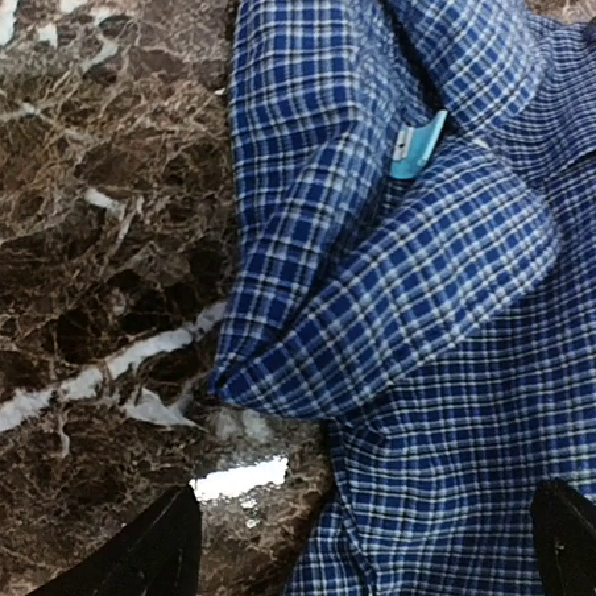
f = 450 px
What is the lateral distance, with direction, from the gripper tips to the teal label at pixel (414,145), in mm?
Just about 17 mm to the right.
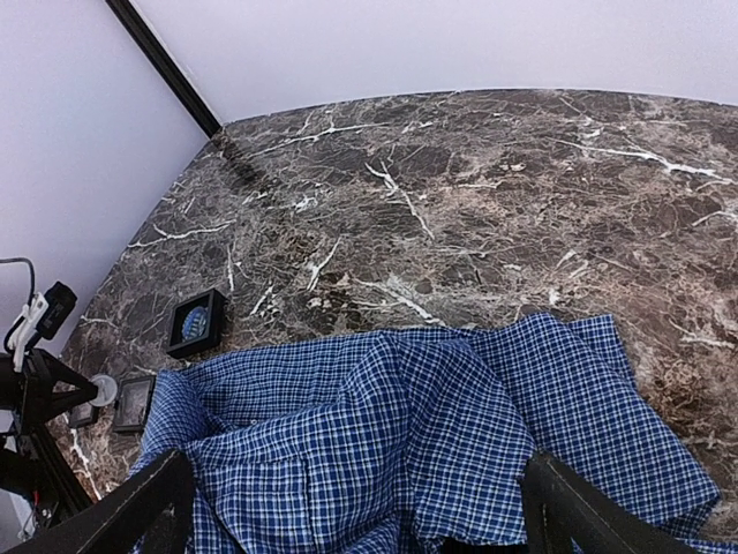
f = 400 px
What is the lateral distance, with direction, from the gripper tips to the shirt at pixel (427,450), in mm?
Just about 39 mm to the right.
